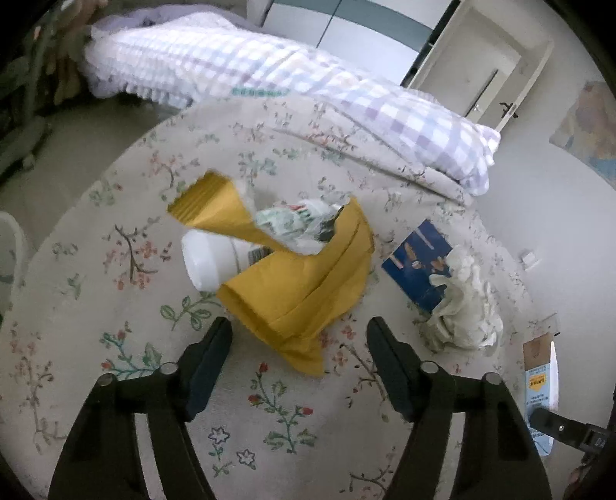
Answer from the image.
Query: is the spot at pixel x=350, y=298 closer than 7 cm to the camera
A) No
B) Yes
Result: A
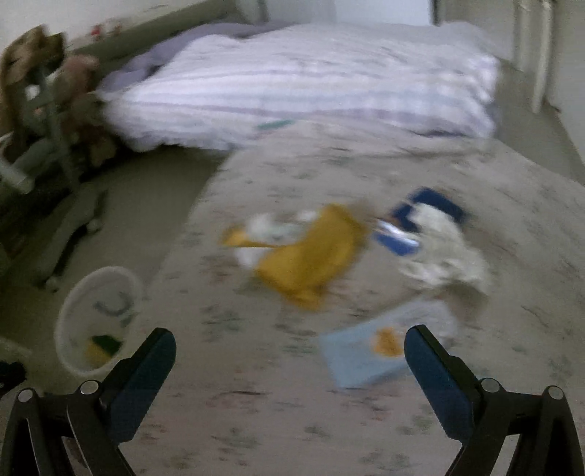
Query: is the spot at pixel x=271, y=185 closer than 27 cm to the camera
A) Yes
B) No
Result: B
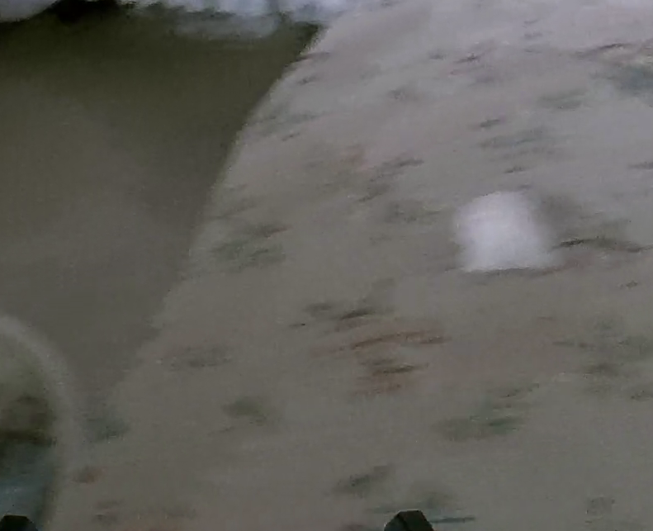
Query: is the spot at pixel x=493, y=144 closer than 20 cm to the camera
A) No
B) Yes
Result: A
